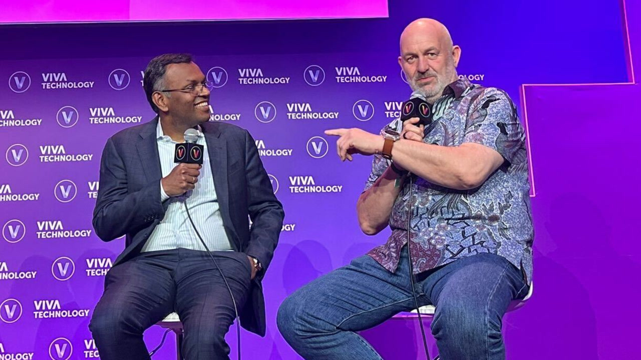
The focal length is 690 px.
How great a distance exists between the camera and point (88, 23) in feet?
13.1

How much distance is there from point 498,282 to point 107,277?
60.7 inches

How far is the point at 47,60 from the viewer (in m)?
4.22

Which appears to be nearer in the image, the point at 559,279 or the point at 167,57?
the point at 167,57

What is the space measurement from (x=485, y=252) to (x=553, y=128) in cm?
194

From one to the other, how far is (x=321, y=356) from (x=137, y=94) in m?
2.37

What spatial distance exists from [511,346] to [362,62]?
6.15 feet

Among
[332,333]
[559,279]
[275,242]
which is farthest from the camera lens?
[559,279]

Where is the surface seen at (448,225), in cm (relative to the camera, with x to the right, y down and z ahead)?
(45, 16, 245)

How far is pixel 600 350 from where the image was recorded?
3.82m

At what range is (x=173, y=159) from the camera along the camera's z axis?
9.94 ft

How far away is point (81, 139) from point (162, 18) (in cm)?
90

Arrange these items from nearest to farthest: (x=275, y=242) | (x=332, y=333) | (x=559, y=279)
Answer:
(x=332, y=333), (x=275, y=242), (x=559, y=279)

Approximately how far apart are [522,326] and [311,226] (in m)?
1.32

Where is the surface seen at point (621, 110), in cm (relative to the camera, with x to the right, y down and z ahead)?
(177, -41, 407)

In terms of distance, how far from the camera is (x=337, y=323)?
2.47 meters

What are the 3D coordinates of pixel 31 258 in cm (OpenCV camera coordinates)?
(-168, 46, 404)

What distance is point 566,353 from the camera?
3.83 metres

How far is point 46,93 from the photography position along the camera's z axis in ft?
13.8

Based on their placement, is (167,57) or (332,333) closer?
(332,333)

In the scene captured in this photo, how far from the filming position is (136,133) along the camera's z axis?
3082 millimetres

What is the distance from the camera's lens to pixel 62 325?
3.97m

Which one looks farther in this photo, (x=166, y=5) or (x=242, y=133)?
(x=166, y=5)
